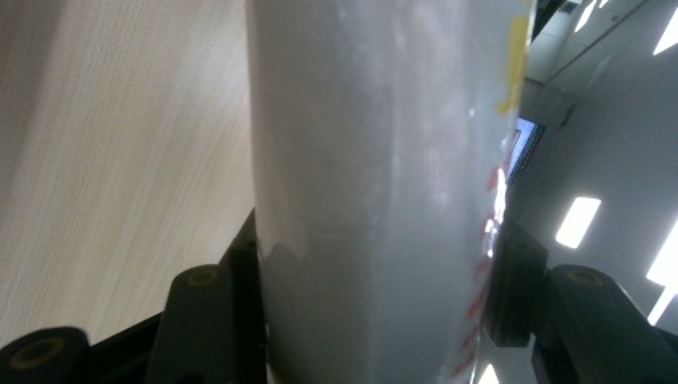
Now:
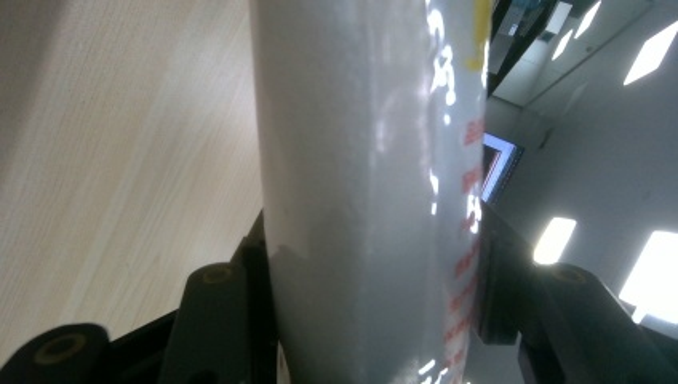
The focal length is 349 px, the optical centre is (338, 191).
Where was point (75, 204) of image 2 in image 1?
[102, 200]
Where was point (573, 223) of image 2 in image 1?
[597, 202]
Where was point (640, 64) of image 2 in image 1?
[671, 32]
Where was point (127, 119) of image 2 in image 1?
[145, 116]
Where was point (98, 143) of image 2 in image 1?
[119, 141]
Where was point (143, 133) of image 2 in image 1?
[161, 130]
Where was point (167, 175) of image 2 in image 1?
[186, 169]
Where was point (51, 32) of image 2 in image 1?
[71, 37]
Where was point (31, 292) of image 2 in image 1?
[67, 284]
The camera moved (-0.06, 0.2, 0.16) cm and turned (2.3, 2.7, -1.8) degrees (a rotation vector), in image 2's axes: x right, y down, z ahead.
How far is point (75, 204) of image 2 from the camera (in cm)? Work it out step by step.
Match in image 1: (102, 200)
Lens distortion: small
Corrected for the turn = (102, 200) rotated by (-2.3, -2.7, 1.8) degrees = (76, 207)
Disparity in y = 207 − 204 = 3 px, too small to triangulate
Depth ≈ 18.6 cm
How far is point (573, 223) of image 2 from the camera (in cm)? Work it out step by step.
Match in image 1: (597, 202)
Lens distortion: small
Corrected for the turn = (597, 202) rotated by (-2.3, -2.7, 1.8) degrees = (572, 223)
Disparity in x = 572 − 573 = -1 px, too small to triangulate
Depth ≈ 340.4 cm
